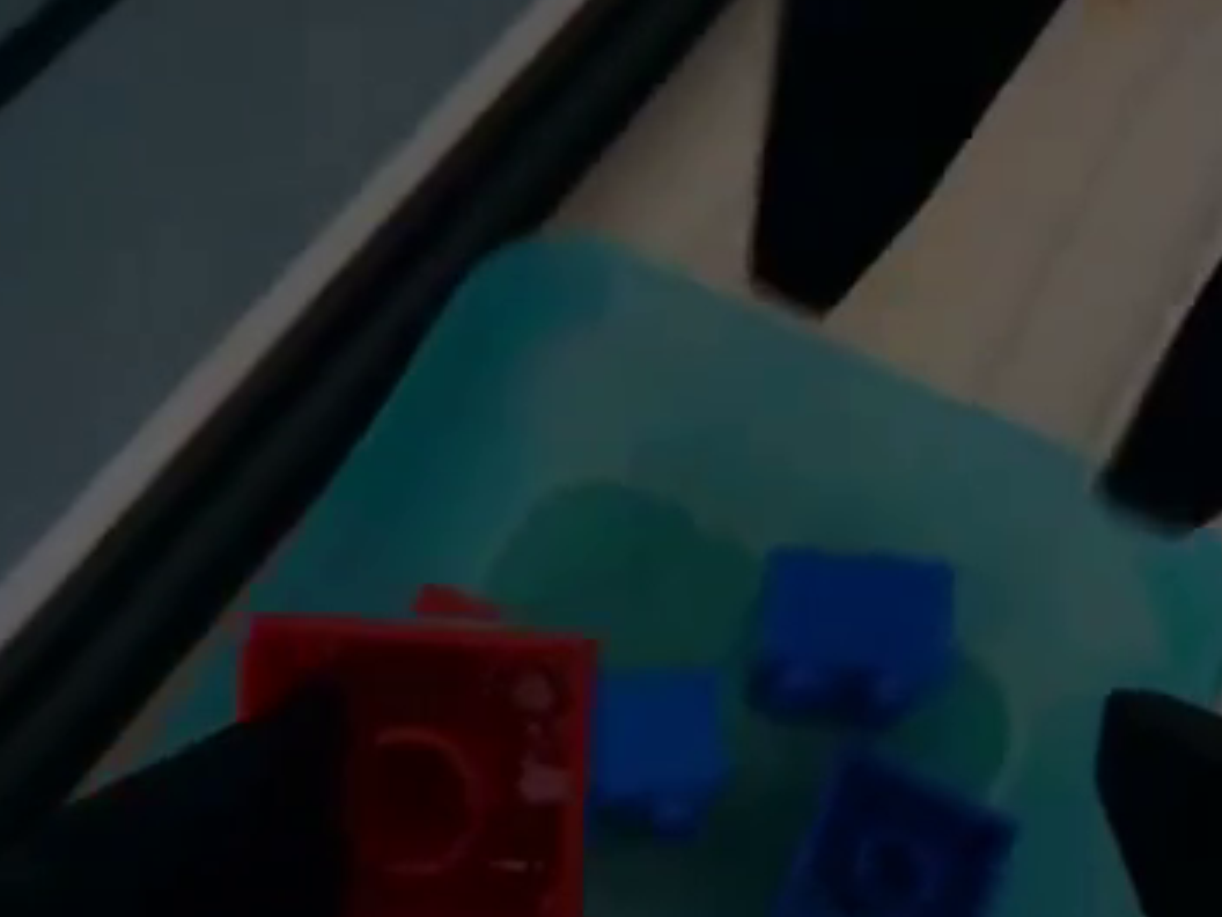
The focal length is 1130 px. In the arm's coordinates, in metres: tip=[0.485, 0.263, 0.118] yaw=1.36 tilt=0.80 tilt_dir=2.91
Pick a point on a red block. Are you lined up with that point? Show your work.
Red block: at (466, 696)
Spot straight below the gripper: (700, 901)
Gap right in the picture ≈ -0.026 m
Gap up in the picture ≈ 0.002 m
Picture right, in the arm's axes = (cos(yaw), sin(yaw)) = (cos(1.36), sin(1.36)) = (0.209, 0.978)
Picture up, in the arm's axes = (-sin(yaw), cos(yaw)) = (-0.978, 0.209)
Move = gap right × picture right + gap up × picture up = -0.026 × (0.209, 0.978) + 0.002 × (-0.978, 0.209) = (-0.007, -0.025) m
Goal = tip + move = (0.485, 0.263) + (-0.007, -0.025) = (0.478, 0.238) m
Distance to move = √((-0.007)² + (-0.025)²) = 0.026 m
Lined up (within 0.02 m)? 0.026 ≥ 0.02, so no
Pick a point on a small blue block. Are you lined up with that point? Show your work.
Small blue block: at (859, 609)
Spot straight below the gripper: (700, 901)
Gap right in the picture ≈ 0.027 m
Gap up in the picture ≈ 0.043 m
Picture right, in the arm's axes = (cos(yaw), sin(yaw)) = (cos(1.36), sin(1.36)) = (0.209, 0.978)
Picture up, in the arm's axes = (-sin(yaw), cos(yaw)) = (-0.978, 0.209)
Move = gap right × picture right + gap up × picture up = 0.027 × (0.209, 0.978) + 0.043 × (-0.978, 0.209) = (-0.036, 0.035) m
Goal = tip + move = (0.485, 0.263) + (-0.036, 0.035) = (0.449, 0.298) m
Distance to move = √((-0.036)² + 0.035²) = 0.050 m
Lined up (within 0.02 m)? 0.050 ≥ 0.02, so no
